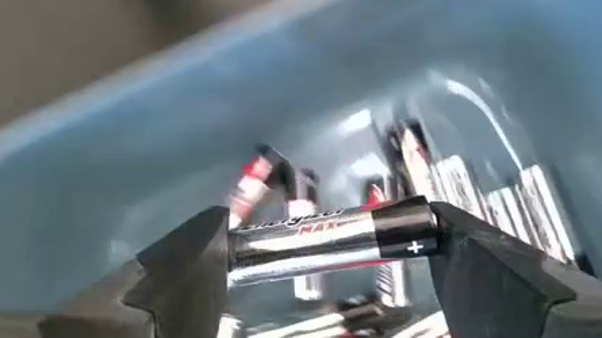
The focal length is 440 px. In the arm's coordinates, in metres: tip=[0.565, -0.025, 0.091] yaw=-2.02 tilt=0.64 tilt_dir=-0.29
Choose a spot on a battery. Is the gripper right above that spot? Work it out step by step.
Battery: at (329, 239)
Where the gripper would land: (317, 223)
Error right in the picture ≈ 0.002 m
Error up in the picture ≈ -0.005 m
Picture right, in the arm's axes = (cos(yaw), sin(yaw)) = (cos(-2.02), sin(-2.02)) = (-0.434, -0.901)
Picture up, in the arm's axes = (-sin(yaw), cos(yaw)) = (0.901, -0.434)
Move = error right · picture right + error up · picture up = 0.002 · (-0.434, -0.901) + (-0.005) · (0.901, -0.434) = (-0.005, 0.000) m
Target = tip + move = (0.565, -0.025) + (-0.005, 0.000) = (0.560, -0.025) m
Distance to move = √((-0.005)² + 0.000²) = 0.005 m
Lined up (within 0.02 m)? 0.005 < 0.02, so yes
